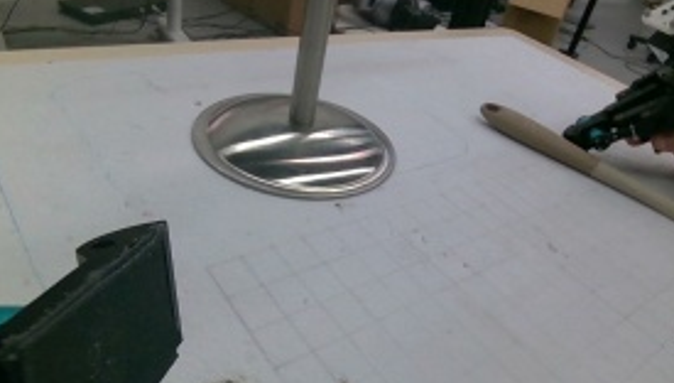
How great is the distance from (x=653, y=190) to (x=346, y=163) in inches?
10.40

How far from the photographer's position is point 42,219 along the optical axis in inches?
11.54

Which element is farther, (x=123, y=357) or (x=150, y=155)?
(x=150, y=155)

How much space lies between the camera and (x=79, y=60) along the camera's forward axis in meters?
0.455

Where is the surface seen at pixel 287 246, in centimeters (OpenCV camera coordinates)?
(-2.7, 3.2, 30.7)

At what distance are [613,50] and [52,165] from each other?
11.772 ft

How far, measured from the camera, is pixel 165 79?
45.3cm

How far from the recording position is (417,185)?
0.386m

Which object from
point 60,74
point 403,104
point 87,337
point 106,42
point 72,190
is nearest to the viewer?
point 87,337

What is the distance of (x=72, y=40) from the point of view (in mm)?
1878

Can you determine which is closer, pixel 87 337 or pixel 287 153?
pixel 87 337

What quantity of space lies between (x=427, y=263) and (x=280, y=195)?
104 mm

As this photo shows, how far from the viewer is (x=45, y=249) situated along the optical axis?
10.85 inches

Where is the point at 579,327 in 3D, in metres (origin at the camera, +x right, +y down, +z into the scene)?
(0.139, 0.078, 0.291)

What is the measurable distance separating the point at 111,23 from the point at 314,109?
1934mm

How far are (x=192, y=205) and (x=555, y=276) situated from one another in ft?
0.747

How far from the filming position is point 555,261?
1.108 ft

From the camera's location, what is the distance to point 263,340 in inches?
9.82

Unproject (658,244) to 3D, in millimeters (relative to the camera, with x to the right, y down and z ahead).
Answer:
(240, 39, 377)

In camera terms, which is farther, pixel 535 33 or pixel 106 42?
pixel 535 33

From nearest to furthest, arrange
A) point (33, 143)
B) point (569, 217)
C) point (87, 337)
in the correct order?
point (87, 337), point (33, 143), point (569, 217)

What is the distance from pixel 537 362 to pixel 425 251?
93 millimetres

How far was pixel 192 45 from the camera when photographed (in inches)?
20.46
